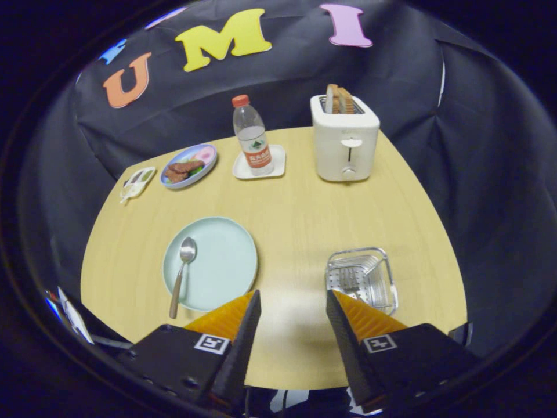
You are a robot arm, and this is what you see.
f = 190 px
How far off is the desk at pixel (296, 233) from whoever took this picture, in cm? Round it. Reply in plain English.
Roughly 35 centimeters.
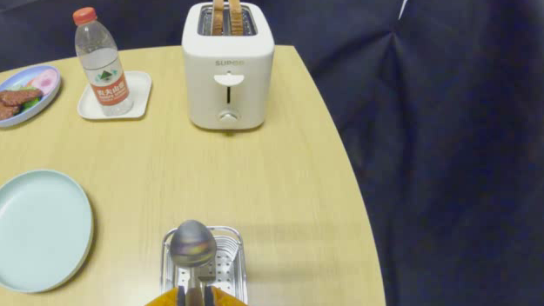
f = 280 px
How far off is the white toaster at pixel (228, 68) from whoever took this picture, in cm? Round it. Reply in plain English.
Roughly 35 centimeters.
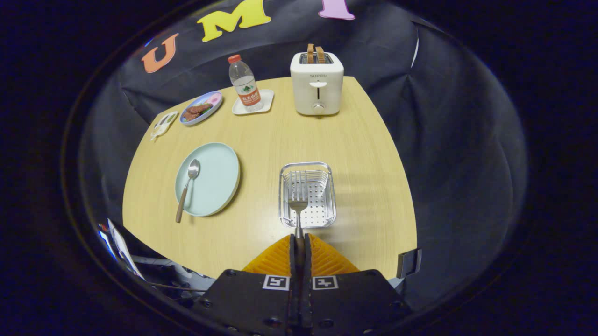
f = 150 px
How far off is the spoon at pixel (188, 186) from whoever took this picture, in cm? Round it. Reply in plain English.
Roughly 29 centimeters.
